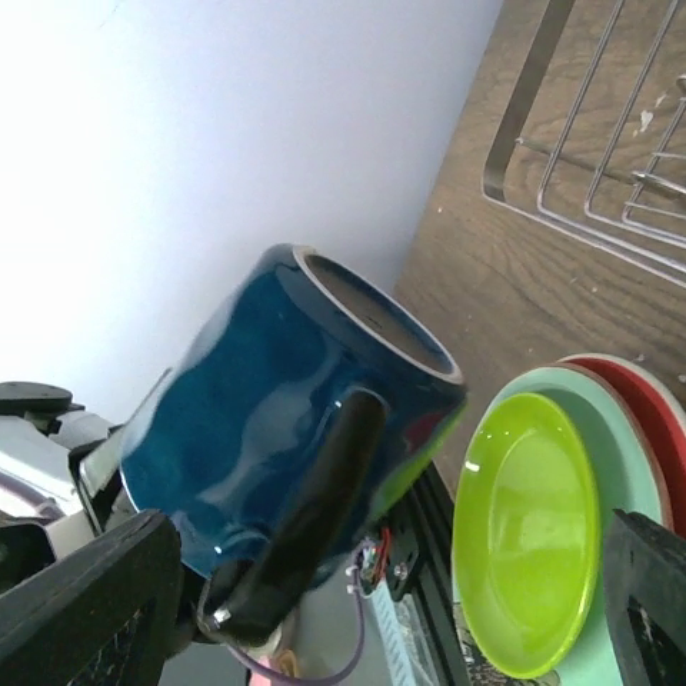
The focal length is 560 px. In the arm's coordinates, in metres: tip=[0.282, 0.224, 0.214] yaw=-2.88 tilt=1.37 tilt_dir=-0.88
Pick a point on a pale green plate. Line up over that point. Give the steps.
Pale green plate: at (636, 458)
Where the gripper would land: right of the picture
Error right in the picture ≈ -0.068 m
Error up in the picture ≈ 0.078 m
Picture right, in the arm's axes = (cos(yaw), sin(yaw)) = (cos(-2.88), sin(-2.88)) = (-0.966, -0.259)
Picture up, in the arm's axes = (-sin(yaw), cos(yaw)) = (0.259, -0.966)
Move = error right × picture right + error up × picture up = -0.068 × (-0.966, -0.259) + 0.078 × (0.259, -0.966) = (0.086, -0.058) m
Goal = tip + move = (0.282, 0.224) + (0.086, -0.058) = (0.368, 0.166) m
Length of the move = √(0.086² + (-0.058)²) = 0.104 m
Lined up already (within 0.02 m)? 0.104 ≥ 0.02, so no
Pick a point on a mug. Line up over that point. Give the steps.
Mug: at (257, 400)
Where the gripper would land: right of the picture
Error right in the picture ≈ -0.045 m
Error up in the picture ≈ 0.049 m
Picture right, in the arm's axes = (cos(yaw), sin(yaw)) = (cos(-2.88), sin(-2.88)) = (-0.966, -0.259)
Picture up, in the arm's axes = (-sin(yaw), cos(yaw)) = (0.259, -0.966)
Move = error right × picture right + error up × picture up = -0.045 × (-0.966, -0.259) + 0.049 × (0.259, -0.966) = (0.056, -0.036) m
Goal = tip + move = (0.282, 0.224) + (0.056, -0.036) = (0.338, 0.188) m
Length of the move = √(0.056² + (-0.036)²) = 0.067 m
Lined up already (within 0.02 m)? 0.067 ≥ 0.02, so no
